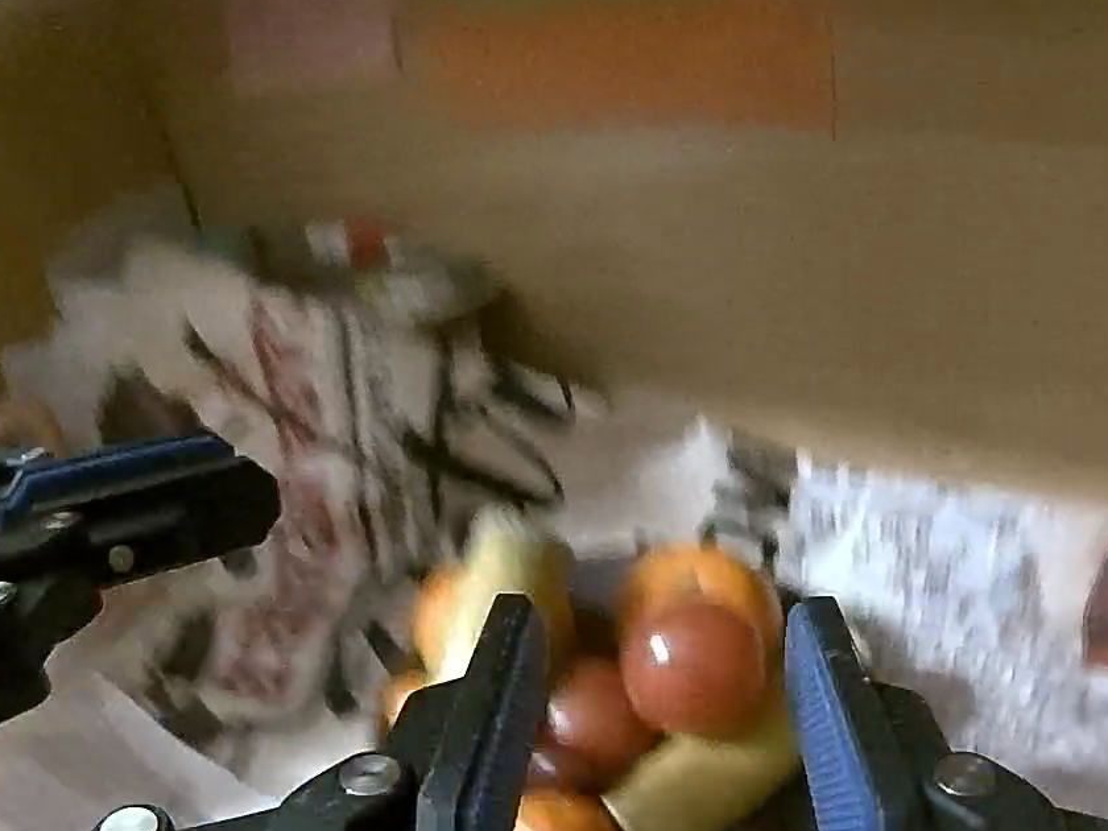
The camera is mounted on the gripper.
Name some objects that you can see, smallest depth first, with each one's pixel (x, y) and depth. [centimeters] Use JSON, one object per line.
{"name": "red tomato", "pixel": [693, 666], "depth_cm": 24.3}
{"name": "red tomato", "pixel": [552, 765], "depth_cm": 25.4}
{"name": "red tomato", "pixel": [591, 718], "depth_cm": 26.2}
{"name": "orange fruit", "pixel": [664, 577], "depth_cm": 30.9}
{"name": "orange fruit", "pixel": [434, 602], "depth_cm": 31.0}

